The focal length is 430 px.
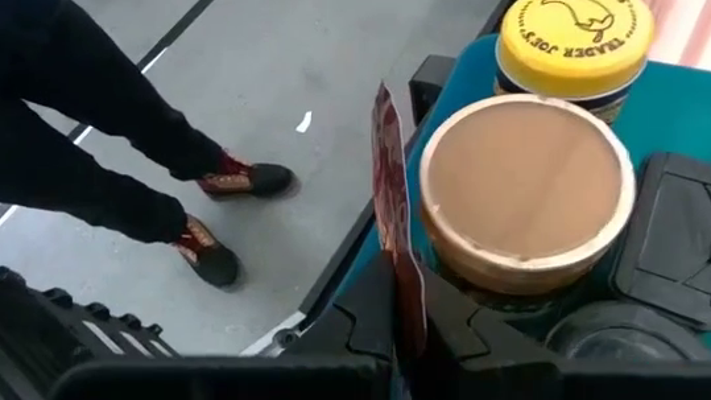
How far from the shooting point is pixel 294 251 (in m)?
1.174

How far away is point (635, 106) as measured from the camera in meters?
0.196

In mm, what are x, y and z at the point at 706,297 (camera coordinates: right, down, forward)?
(104, 29, 126)

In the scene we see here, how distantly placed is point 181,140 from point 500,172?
1.021 meters

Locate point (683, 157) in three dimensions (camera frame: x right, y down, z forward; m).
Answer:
(0.113, -0.015, 0.147)

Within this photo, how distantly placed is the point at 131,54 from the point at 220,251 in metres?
1.116

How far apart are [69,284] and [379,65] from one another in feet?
3.888

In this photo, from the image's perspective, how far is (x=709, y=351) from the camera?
11.2cm

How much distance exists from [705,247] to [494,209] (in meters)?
0.072

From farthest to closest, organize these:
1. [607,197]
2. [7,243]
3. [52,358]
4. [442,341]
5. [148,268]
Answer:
[7,243]
[148,268]
[52,358]
[607,197]
[442,341]

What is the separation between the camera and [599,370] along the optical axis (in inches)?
1.37

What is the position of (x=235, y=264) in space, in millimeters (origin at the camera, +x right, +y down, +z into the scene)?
(-319, 171, 1136)

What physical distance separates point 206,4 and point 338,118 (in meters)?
0.912

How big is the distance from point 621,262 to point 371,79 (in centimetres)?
135.0

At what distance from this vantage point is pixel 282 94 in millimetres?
1472

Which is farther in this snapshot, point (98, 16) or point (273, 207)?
point (98, 16)

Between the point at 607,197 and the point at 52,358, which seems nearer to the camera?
the point at 607,197

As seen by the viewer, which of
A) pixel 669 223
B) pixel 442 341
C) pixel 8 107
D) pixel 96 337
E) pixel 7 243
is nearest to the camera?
pixel 442 341

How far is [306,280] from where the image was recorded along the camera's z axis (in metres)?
1.126

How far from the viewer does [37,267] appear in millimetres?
1325

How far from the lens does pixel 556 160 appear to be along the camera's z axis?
0.409 feet

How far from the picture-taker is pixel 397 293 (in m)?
0.086

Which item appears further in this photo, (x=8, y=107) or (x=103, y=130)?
(x=103, y=130)
